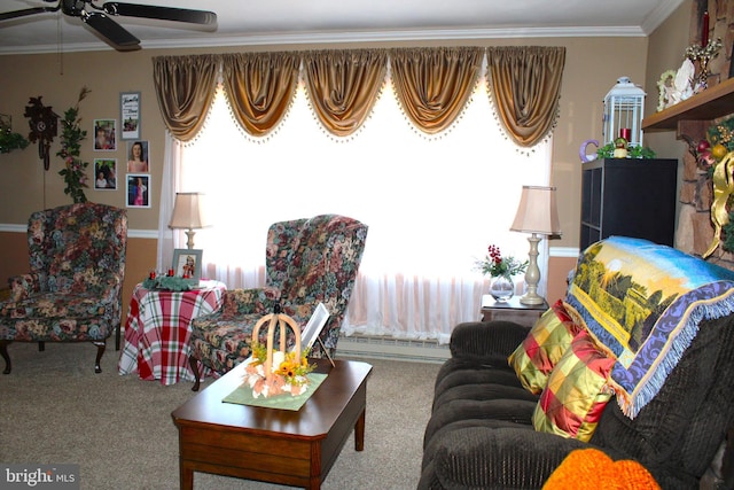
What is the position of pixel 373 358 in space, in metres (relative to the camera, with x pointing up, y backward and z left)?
(-0.88, -4.43, -0.05)

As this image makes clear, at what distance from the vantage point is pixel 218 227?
15.4 feet

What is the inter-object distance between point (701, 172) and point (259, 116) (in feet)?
10.0

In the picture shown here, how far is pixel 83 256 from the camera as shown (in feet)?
14.1

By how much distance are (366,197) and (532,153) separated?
1272mm

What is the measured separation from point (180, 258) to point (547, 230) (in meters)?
2.54

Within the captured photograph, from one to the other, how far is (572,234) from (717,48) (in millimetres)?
1944

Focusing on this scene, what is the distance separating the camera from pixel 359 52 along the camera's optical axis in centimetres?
430

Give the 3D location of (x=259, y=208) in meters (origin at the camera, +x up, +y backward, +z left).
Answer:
(0.30, -4.60, 0.86)

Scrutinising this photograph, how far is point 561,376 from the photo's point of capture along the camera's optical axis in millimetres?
1925

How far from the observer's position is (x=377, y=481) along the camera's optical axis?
2.58 meters

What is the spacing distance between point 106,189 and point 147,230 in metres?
0.52

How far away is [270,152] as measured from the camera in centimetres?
455

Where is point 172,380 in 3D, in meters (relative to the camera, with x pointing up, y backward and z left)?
(-0.88, -3.71, 1.26)

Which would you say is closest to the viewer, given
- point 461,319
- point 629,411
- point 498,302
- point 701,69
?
point 629,411

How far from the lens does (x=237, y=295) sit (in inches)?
147

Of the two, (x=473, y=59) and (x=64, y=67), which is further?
(x=64, y=67)

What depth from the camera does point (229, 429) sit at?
2.06m

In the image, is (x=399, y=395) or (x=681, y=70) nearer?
(x=681, y=70)

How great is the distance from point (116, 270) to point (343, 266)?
1.88m

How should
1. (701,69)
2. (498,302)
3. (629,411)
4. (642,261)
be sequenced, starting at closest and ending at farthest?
(629,411)
(642,261)
(701,69)
(498,302)

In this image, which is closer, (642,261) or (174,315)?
(642,261)

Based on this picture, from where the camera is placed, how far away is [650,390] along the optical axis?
4.97 feet
